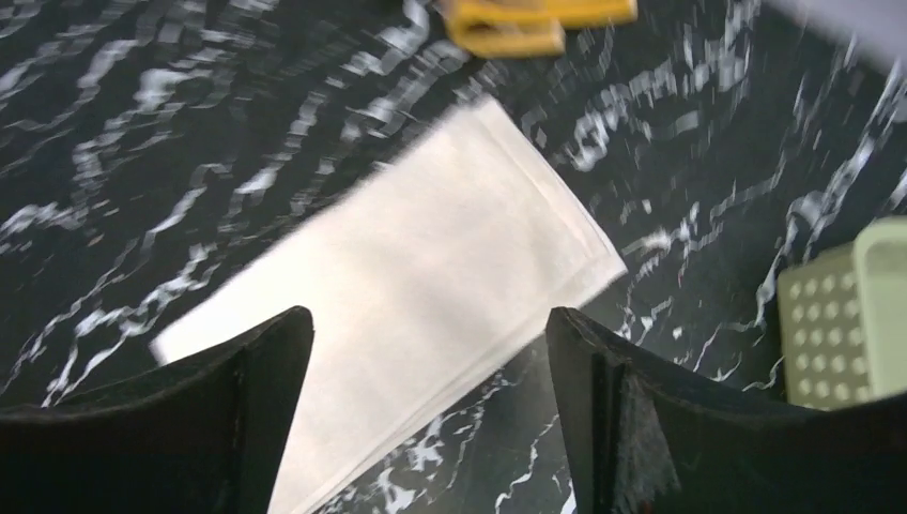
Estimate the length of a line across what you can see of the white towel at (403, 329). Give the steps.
Physical span ~ 16.8 cm
Endpoints: (317, 215), (457, 400)
Span in the image = sqrt((457 - 317)**2 + (400 - 215)**2) = 232 px
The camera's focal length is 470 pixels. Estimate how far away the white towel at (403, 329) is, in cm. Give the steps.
Distance from the camera = focal length * physical span / span in the image = 470 * 16.8 / 232 = 34.0 cm
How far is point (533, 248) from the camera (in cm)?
32.3
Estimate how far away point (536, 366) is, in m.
0.32
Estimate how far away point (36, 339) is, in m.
0.34
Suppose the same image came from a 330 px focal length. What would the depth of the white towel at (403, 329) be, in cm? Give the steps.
Distance from the camera = focal length * physical span / span in the image = 330 * 16.8 / 232 = 23.9 cm
